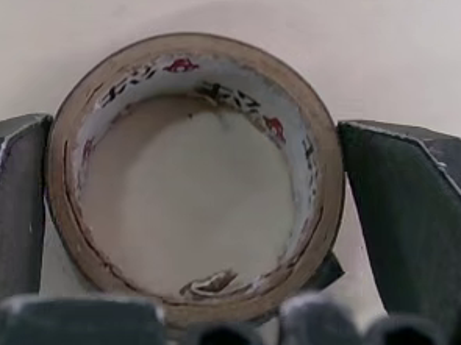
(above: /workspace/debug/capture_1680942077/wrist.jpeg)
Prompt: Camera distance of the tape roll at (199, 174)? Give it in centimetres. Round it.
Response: 11 centimeters.

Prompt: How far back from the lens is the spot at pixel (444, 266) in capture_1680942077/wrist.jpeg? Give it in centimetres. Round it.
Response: 8 centimeters.

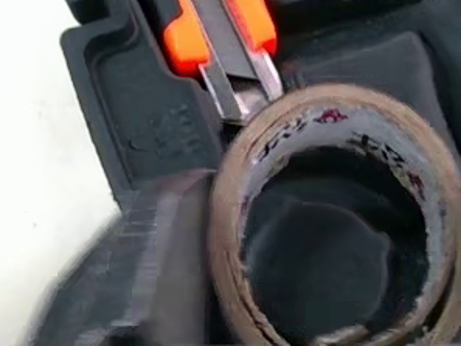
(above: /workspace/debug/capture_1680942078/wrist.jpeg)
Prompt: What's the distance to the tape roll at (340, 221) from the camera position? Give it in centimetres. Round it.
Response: 14 centimeters.

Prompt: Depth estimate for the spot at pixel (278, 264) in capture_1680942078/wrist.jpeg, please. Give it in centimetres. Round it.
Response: 13 centimeters.

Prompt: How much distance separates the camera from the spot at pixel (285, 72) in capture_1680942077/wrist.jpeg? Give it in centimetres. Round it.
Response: 10 centimeters.

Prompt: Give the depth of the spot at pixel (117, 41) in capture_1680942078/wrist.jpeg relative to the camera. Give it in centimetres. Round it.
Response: 15 centimeters.

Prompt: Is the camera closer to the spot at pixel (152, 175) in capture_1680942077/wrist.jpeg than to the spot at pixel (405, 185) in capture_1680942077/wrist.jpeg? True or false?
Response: False.

